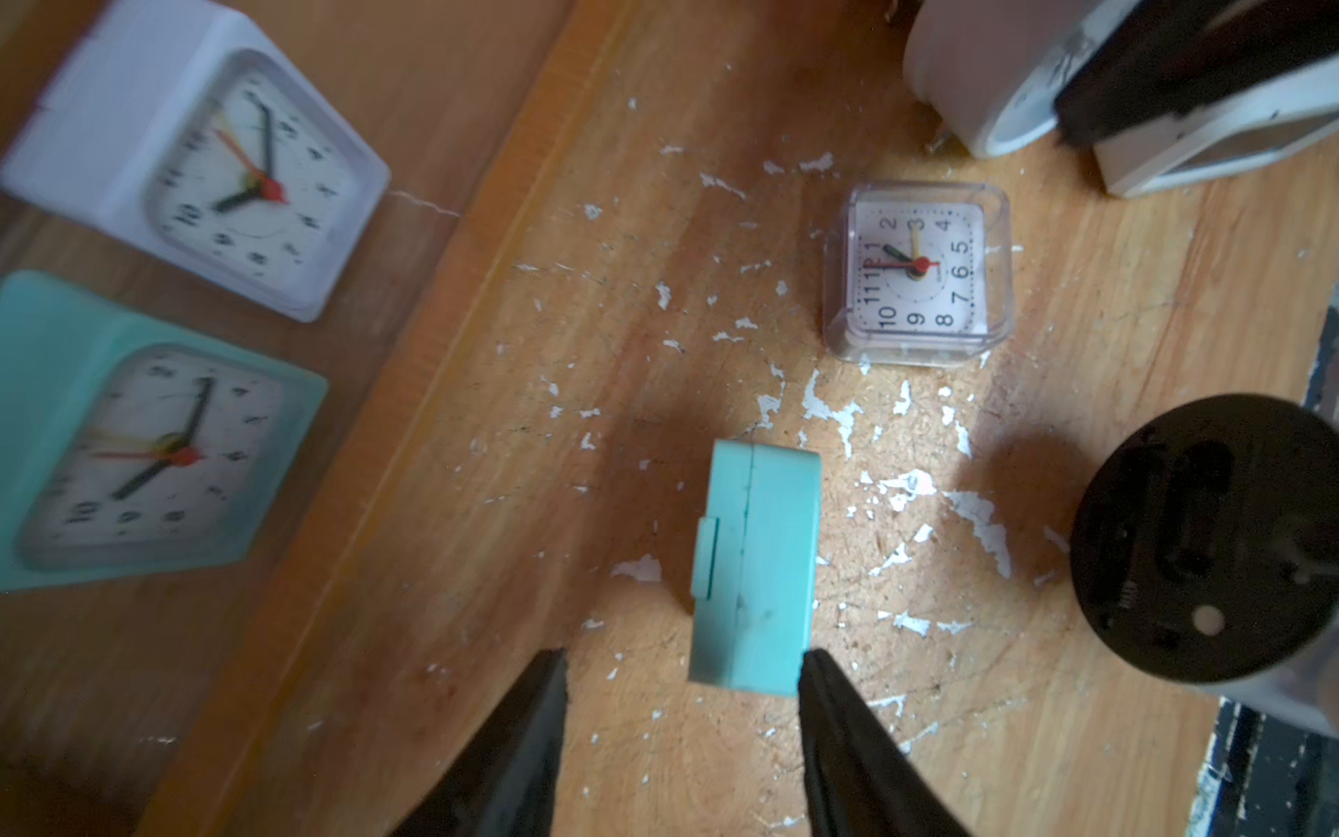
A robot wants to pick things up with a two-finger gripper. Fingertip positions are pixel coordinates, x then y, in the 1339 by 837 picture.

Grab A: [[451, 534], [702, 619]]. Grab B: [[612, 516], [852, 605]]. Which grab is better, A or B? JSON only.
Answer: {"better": "B", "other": "finger_hits_object"}

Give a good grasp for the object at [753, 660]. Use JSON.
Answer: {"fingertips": [[702, 695], [764, 413]]}

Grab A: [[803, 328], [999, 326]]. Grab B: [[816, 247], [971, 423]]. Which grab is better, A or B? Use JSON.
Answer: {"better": "A", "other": "slips"}

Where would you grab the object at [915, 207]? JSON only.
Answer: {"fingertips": [[822, 202], [978, 368]]}

